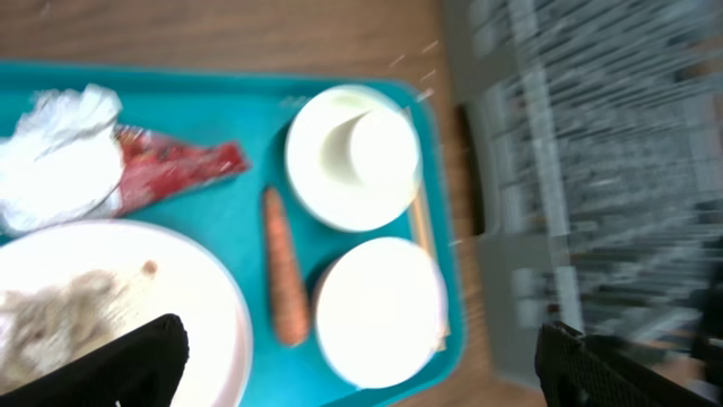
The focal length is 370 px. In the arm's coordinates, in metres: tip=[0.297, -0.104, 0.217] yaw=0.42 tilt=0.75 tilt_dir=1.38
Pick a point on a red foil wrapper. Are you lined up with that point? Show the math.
Red foil wrapper: at (170, 170)
Where the gripper would land, going straight down: (229, 279)
Offset right in the image: about -0.048 m
Offset up in the image: about 0.079 m
Image right, in the arm's axes = (cos(yaw), sin(yaw)) = (cos(0.42), sin(0.42)) = (0.913, 0.408)
Image up, in the arm's axes = (-sin(yaw), cos(yaw)) = (-0.408, 0.913)
Move = offset right * image right + offset up * image up = -0.048 * (0.913, 0.408) + 0.079 * (-0.408, 0.913) = (-0.076, 0.053) m
Goal = tip + move = (0.297, -0.104) + (-0.076, 0.053) = (0.221, -0.051) m
Distance to move = sqrt((-0.076)^2 + 0.053^2) = 0.093 m
Lined up (within 0.02 m)? 0.093 >= 0.02, so no
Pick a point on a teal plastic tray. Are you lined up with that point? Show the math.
Teal plastic tray: at (226, 221)
Where the gripper would land, going straight down: (229, 279)
Offset right in the image: about -0.005 m
Offset up in the image: about 0.046 m
Image right, in the arm's axes = (cos(yaw), sin(yaw)) = (cos(0.42), sin(0.42)) = (0.913, 0.408)
Image up, in the arm's axes = (-sin(yaw), cos(yaw)) = (-0.408, 0.913)
Move = offset right * image right + offset up * image up = -0.005 * (0.913, 0.408) + 0.046 * (-0.408, 0.913) = (-0.023, 0.040) m
Goal = tip + move = (0.297, -0.104) + (-0.023, 0.040) = (0.274, -0.064) m
Distance to move = sqrt((-0.023)^2 + 0.040^2) = 0.046 m
Lined up (within 0.02 m)? 0.046 >= 0.02, so no
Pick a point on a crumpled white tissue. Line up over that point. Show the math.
Crumpled white tissue: at (57, 158)
Where the gripper would land, going straight down: (229, 279)
Offset right in the image: about -0.108 m
Offset up in the image: about 0.075 m
Image right, in the arm's axes = (cos(yaw), sin(yaw)) = (cos(0.42), sin(0.42)) = (0.913, 0.408)
Image up, in the arm's axes = (-sin(yaw), cos(yaw)) = (-0.408, 0.913)
Move = offset right * image right + offset up * image up = -0.108 * (0.913, 0.408) + 0.075 * (-0.408, 0.913) = (-0.129, 0.024) m
Goal = tip + move = (0.297, -0.104) + (-0.129, 0.024) = (0.168, -0.080) m
Distance to move = sqrt((-0.129)^2 + 0.024^2) = 0.131 m
Lined up before the move (within 0.02 m)? 0.131 >= 0.02, so no
